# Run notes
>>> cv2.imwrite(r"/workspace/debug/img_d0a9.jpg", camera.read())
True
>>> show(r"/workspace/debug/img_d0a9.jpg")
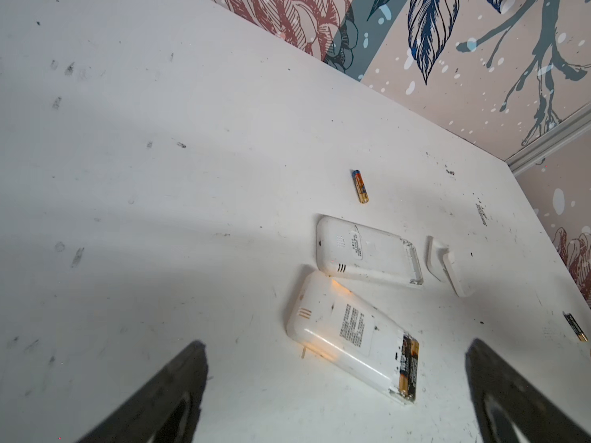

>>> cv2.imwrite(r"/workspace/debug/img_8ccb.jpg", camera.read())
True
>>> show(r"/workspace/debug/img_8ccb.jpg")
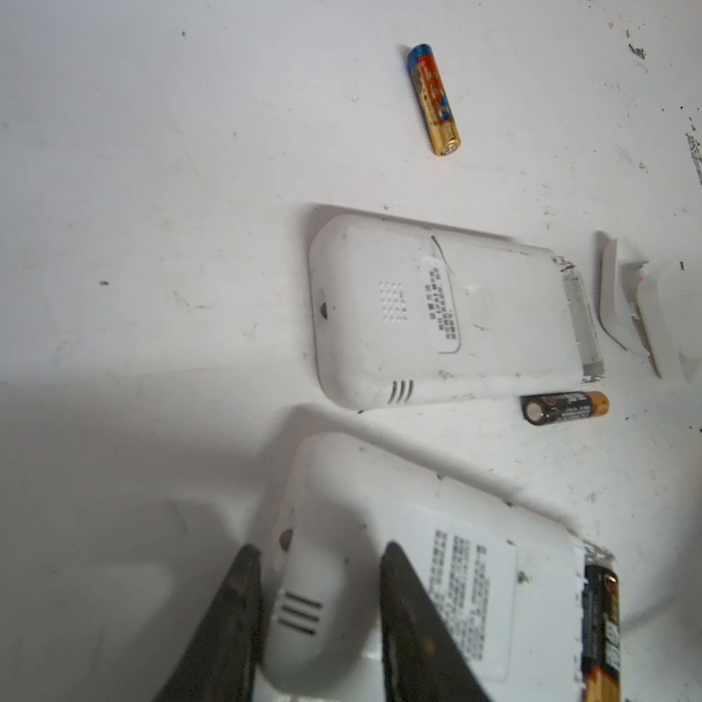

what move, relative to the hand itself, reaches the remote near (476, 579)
43 mm to the right, 17 mm down and 7 mm forward.
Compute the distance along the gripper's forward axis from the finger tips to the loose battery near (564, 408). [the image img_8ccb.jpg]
64 mm.
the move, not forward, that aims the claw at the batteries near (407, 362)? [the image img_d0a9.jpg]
65 mm to the right and 138 mm down.
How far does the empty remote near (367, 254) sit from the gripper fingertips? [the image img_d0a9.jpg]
180 mm.
